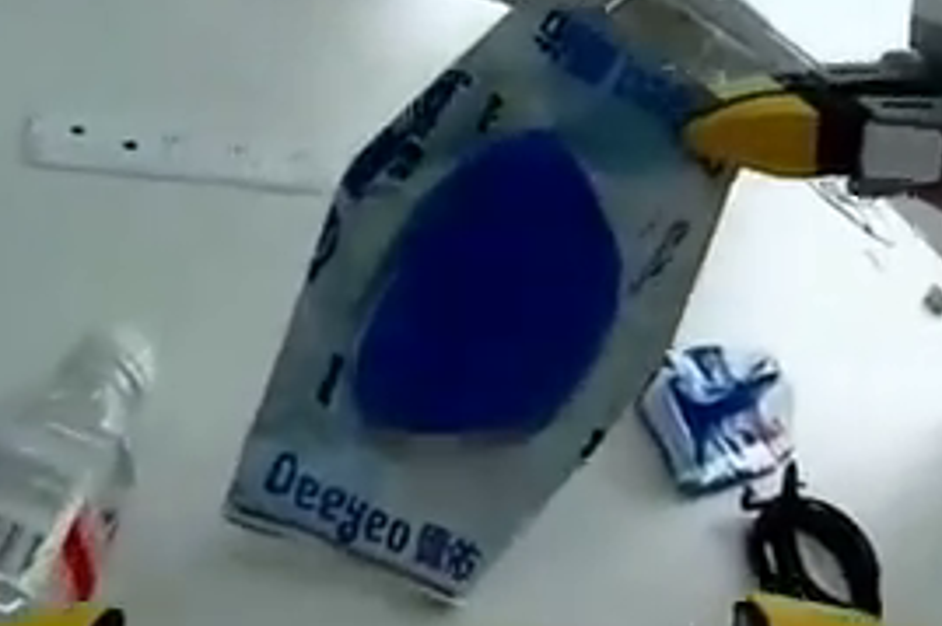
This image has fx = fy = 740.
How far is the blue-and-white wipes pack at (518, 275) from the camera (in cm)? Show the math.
Physical size ≈ 13.4 cm
Edges: (332, 201), (671, 336)
Size in pixels = √((671 − 332)² + (336 − 201)²) = 365 px
Depth = focal length × physical size / size in pixels = 740 × 13.4 / 365 = 27.2 cm
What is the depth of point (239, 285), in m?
0.36
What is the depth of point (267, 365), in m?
0.33
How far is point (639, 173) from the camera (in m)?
0.26
